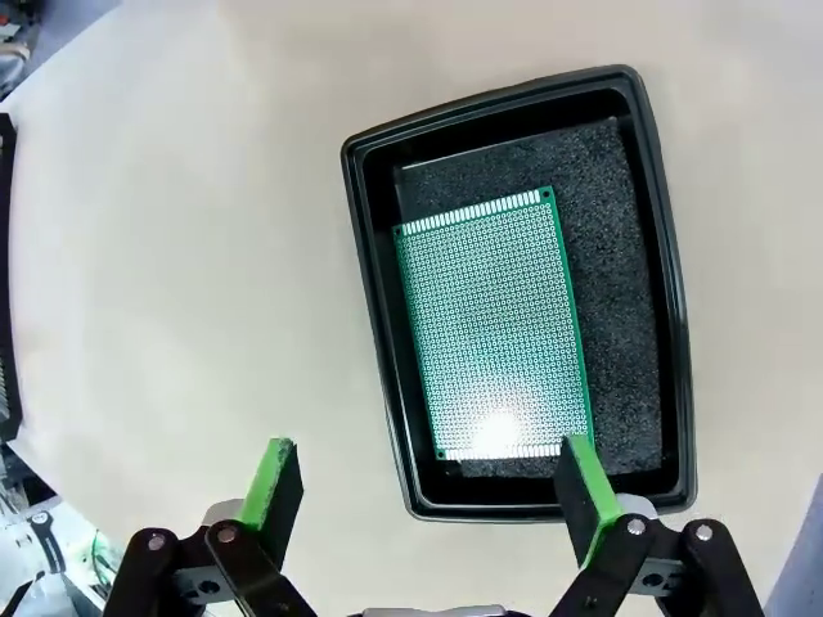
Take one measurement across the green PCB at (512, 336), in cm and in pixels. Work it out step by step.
Physical size ≈ 7.9 cm
Edge pixels: (417, 355), (577, 324)
Apparent size = sqrt((577 - 417)^2 + (355 - 324)^2) = 163 px
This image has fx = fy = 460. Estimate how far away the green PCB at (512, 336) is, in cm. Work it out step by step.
Depth = focal length * physical size / apparent size = 460 * 7.9 / 163 = 22.3 cm
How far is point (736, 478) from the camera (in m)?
0.178
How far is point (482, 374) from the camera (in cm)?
21.6
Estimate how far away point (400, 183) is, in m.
0.223
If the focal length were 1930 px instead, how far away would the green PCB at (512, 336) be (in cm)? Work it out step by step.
Depth = focal length * physical size / apparent size = 1930 * 7.9 / 163 = 93.5 cm
